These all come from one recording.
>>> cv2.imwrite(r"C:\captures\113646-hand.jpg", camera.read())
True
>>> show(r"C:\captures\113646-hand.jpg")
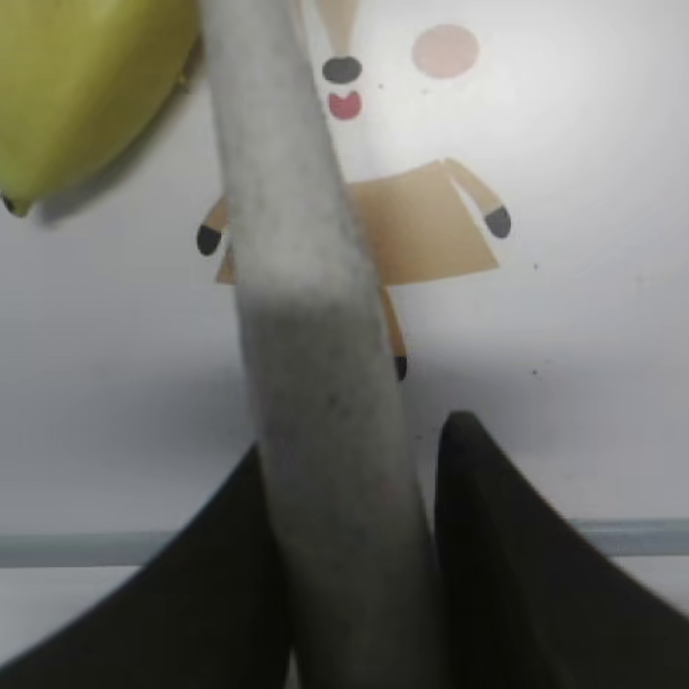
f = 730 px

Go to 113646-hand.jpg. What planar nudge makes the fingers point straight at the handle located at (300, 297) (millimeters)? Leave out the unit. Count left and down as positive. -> (+9, -42)
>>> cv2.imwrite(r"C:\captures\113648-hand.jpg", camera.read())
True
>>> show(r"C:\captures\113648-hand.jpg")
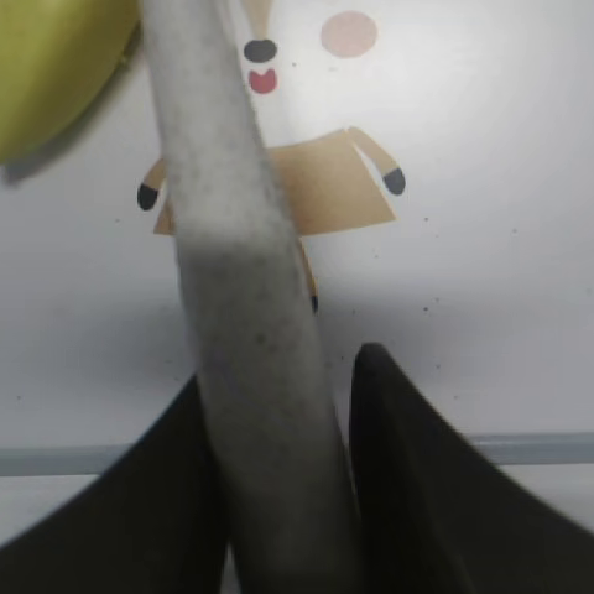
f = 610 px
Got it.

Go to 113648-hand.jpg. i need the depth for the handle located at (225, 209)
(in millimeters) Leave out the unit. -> 81
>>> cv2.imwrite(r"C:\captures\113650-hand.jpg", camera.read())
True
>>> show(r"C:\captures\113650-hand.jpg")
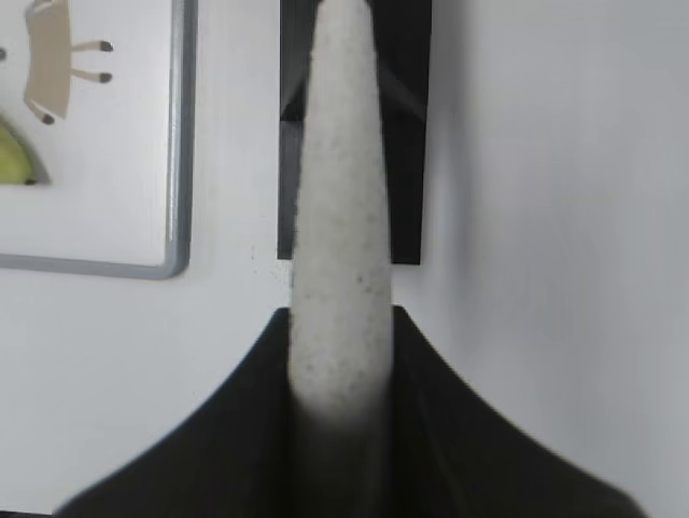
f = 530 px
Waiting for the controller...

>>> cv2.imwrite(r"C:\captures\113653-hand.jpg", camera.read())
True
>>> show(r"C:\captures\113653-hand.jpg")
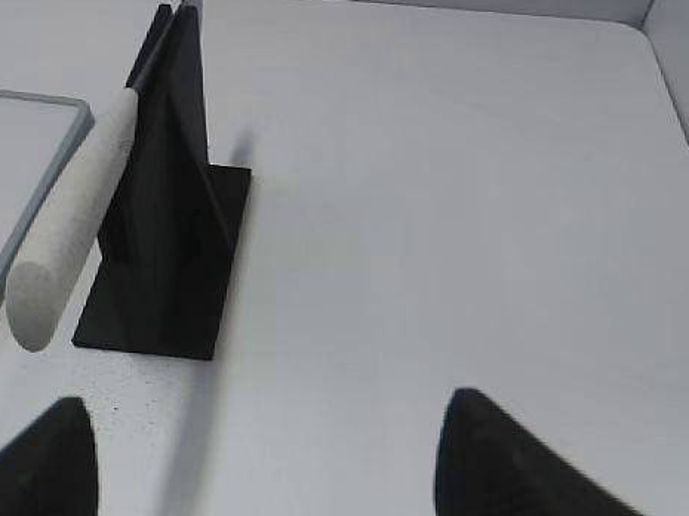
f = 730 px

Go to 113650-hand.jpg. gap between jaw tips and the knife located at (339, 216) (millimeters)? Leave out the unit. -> 44
